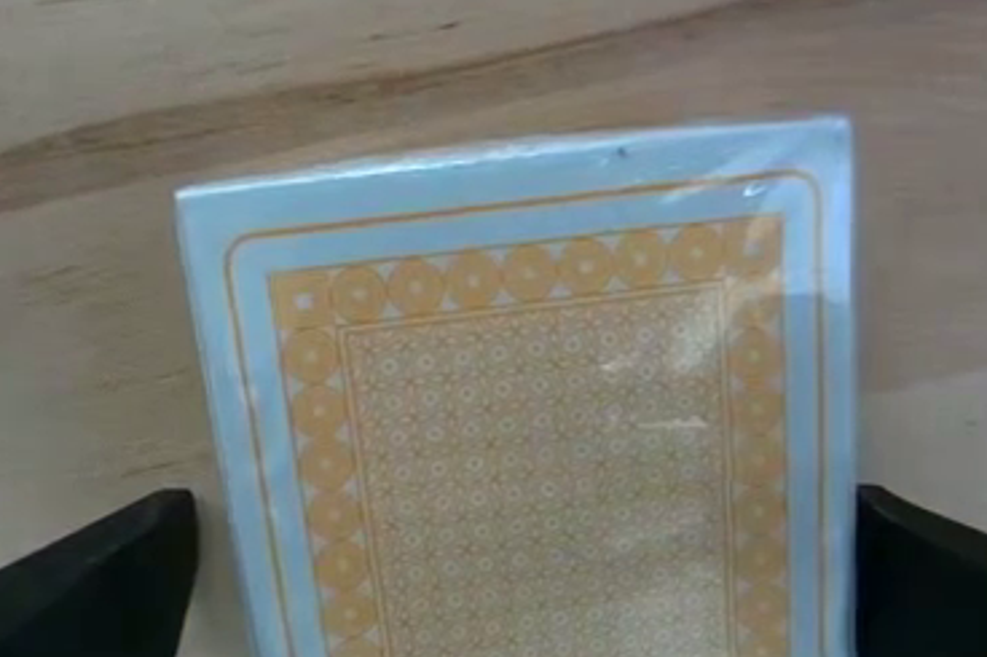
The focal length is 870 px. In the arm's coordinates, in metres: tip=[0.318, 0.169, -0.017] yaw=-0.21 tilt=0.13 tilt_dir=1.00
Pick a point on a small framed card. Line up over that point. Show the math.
Small framed card: pixel (524, 325)
Where the gripper would land: (509, 521)
Offset right in the image: about -0.002 m
Offset up in the image: about 0.028 m
Image right, in the arm's axes = (cos(yaw), sin(yaw)) = (cos(-0.21), sin(-0.21)) = (0.978, -0.208)
Image up, in the arm's axes = (-sin(yaw), cos(yaw)) = (0.208, 0.978)
Move = offset right * image right + offset up * image up = -0.002 * (0.978, -0.208) + 0.028 * (0.208, 0.978) = (0.004, 0.028) m
Goal = tip + move = (0.318, 0.169) + (0.004, 0.028) = (0.322, 0.197) m
Length of the move = sqrt(0.004^2 + 0.028^2) = 0.028 m
Lined up already (within 0.02 m)? 0.028 >= 0.02, so no
